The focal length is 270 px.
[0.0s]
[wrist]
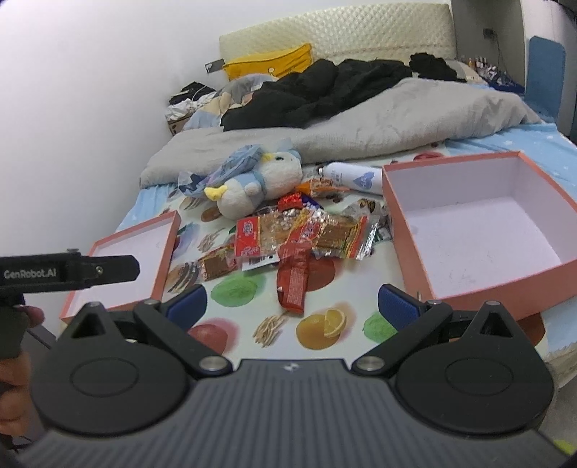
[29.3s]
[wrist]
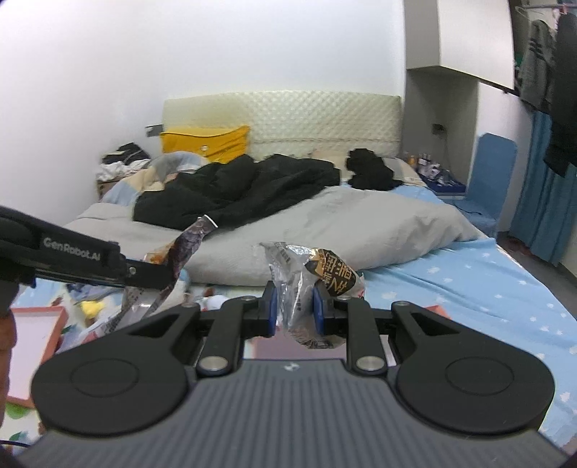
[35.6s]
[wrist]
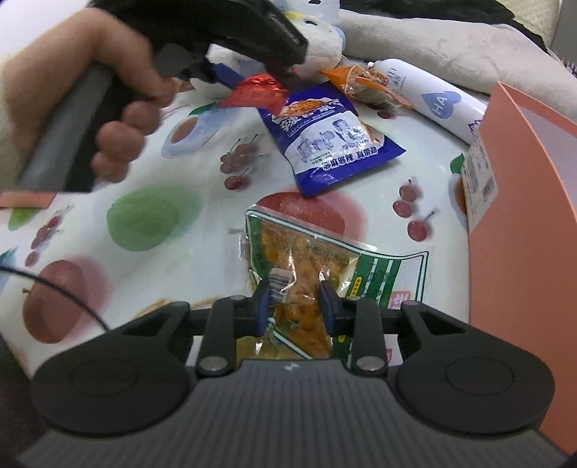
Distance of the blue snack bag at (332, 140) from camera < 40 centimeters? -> Yes
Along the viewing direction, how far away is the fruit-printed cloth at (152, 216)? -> 23 centimeters
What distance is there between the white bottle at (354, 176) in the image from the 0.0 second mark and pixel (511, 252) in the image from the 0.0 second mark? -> 38 centimeters
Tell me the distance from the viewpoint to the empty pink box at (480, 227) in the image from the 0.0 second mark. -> 43 centimeters
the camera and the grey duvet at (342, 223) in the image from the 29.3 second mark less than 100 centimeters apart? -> Yes
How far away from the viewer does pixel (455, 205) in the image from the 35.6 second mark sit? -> 23 centimeters
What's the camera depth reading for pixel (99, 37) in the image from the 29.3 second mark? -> 121 centimeters
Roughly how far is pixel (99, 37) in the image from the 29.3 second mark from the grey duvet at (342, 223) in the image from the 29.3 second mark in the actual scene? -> 213 centimeters
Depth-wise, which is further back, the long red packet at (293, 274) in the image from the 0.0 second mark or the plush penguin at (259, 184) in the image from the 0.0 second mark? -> The plush penguin
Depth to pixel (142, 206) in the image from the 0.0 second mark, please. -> 84 centimeters
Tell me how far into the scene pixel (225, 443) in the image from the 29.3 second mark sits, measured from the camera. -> 3 centimeters
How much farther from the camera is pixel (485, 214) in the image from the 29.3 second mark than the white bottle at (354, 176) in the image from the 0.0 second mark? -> 81 centimeters
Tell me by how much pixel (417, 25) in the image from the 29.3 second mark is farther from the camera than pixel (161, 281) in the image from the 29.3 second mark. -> 117 centimeters
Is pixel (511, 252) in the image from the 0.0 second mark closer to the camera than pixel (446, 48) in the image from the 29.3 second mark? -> Yes
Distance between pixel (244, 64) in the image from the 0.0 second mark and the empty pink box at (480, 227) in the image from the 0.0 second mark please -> 183 centimeters
